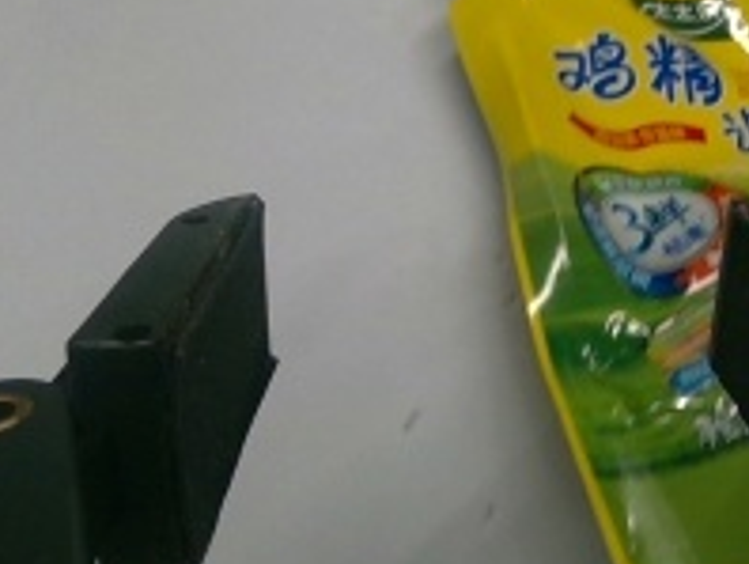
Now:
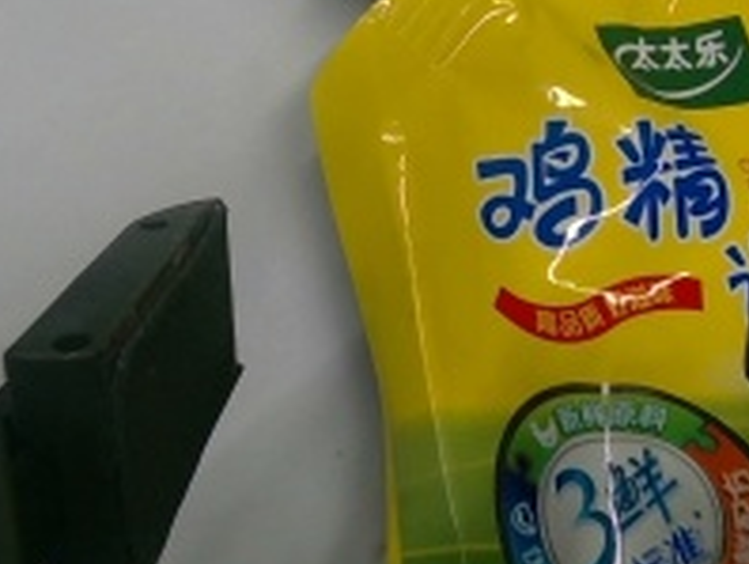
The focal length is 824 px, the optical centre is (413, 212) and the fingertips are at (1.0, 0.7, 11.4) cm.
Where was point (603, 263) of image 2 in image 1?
[637, 110]
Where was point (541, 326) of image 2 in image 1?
[599, 136]
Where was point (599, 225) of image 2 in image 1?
[634, 90]
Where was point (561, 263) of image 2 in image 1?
[610, 107]
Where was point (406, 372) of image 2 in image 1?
[515, 134]
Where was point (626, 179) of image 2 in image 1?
[651, 67]
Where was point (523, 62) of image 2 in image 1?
[581, 2]
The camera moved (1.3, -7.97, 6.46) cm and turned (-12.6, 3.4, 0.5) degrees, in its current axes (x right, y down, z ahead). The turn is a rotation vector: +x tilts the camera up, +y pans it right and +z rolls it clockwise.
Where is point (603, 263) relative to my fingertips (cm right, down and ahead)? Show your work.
In image 1: (637, 110)
Lens distortion: small
Corrected for the turn = (637, 110) rotated by (12.6, -3.4, -0.5) degrees = (594, -81)
Parallax in y = -81 - 263 = -344 px
Pixels from centre = -81 - 212 = -293 px
Depth = (focal length × move down - pixels from centre × move ahead) / parallax = (824 × (-7.97) - (-293) × 6.46) / (-344) = (-6567.28 - (-1892.78)) / (-344) = -4674.5 / (-344) = 13.6 cm
Right of the camera = (x - centre x) × depth / focal length = (603 - 413) × 13.6 / 824 = 3.1 cm
Down from the camera = (y - centre y) × depth / focal length = (263 - 212) × 13.6 / 824 = 0.8 cm
From the fingertips = (right, down, depth) - fingertips = (3.1, 0.8, 13.6) - (1.0, 0.7, 11.4) = (2.1, 0.1, 2.2) cm
Between the fingers? no
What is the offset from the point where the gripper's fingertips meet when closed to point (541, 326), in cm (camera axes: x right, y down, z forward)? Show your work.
In image 1: (599, 136)
Lens distortion: small
Corrected for the turn = (599, 136) rotated by (12.6, -3.4, -0.5) degrees = (554, -53)
Parallax in y = -53 - 326 = -379 px
Pixels from centre = -53 - 212 = -265 px
Depth = (focal length × move down - pixels from centre × move ahead) / parallax = (824 × (-7.97) - (-265) × 6.46) / (-379) = (-6567.28 - (-1711.9)) / (-379) = -4855.38 / (-379) = 12.8 cm
Right of the camera = (x - centre x) × depth / focal length = (541 - 413) × 12.8 / 824 = 2.0 cm
Down from the camera = (y - centre y) × depth / focal length = (326 - 212) × 12.8 / 824 = 1.8 cm
From the fingertips = (right, down, depth) - fingertips = (2.0, 1.8, 12.8) - (1.0, 0.7, 11.4) = (1.0, 1.1, 1.4) cm
Between the fingers? maybe
